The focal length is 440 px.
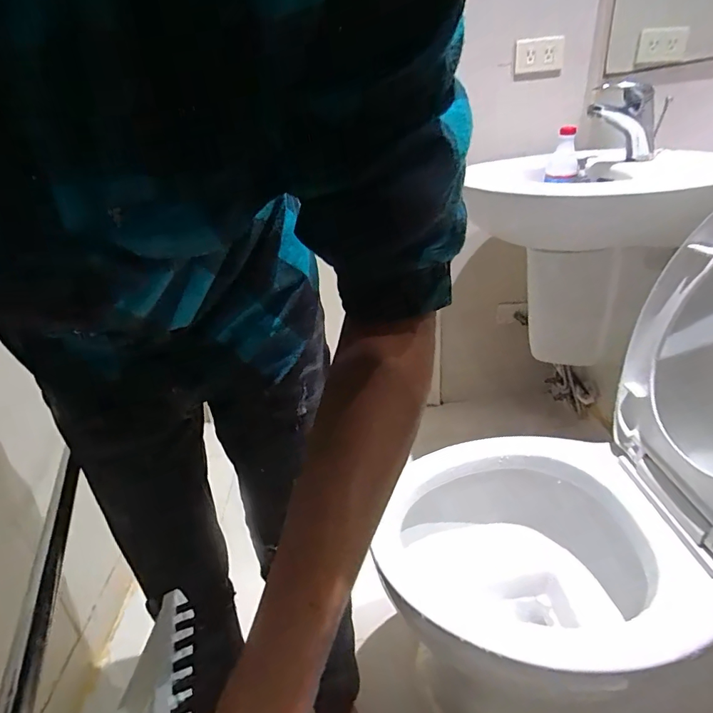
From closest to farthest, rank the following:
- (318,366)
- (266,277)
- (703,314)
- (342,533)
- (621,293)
1. (342,533)
2. (266,277)
3. (318,366)
4. (703,314)
5. (621,293)

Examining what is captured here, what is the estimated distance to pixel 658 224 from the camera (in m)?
0.791

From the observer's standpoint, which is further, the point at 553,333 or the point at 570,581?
the point at 553,333

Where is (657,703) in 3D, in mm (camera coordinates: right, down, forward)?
(426, 491, 628)

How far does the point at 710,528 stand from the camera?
53.5 centimetres

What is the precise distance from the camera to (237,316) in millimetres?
413

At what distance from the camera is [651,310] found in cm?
64.4

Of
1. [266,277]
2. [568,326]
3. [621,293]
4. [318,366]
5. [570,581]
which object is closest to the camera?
[266,277]

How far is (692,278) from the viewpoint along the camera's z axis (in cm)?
56.1

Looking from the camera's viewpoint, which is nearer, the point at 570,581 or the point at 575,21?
the point at 570,581

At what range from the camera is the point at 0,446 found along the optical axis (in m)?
0.670

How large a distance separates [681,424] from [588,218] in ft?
1.692

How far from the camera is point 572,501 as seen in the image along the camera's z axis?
0.717m

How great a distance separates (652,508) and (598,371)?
69.6cm

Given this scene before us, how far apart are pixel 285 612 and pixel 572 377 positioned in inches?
51.91

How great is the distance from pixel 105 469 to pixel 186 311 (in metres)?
0.218

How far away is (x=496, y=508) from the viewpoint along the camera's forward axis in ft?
2.432

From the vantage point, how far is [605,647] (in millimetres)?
644

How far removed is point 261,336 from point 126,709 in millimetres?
288

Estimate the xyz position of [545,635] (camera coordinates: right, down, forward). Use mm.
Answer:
(306, 451, 717)

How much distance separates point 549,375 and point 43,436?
53.10 inches

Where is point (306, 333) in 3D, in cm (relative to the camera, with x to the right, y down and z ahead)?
(-5.1, -2.4, 45.7)
